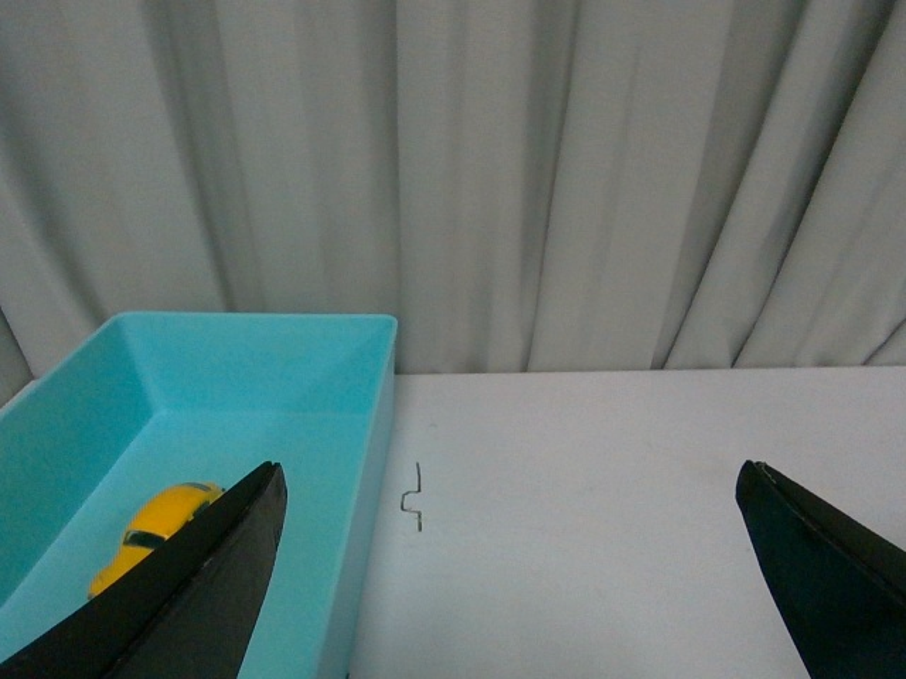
Could you tell me the side and height adjustment to line the gripper up with the toy at [177, 505]?
18.9 cm to the left and 20.5 cm down in the gripper frame.
In gripper-forward terms, how far away is the toy at [177, 505] from the tips?
About 19.0 cm.
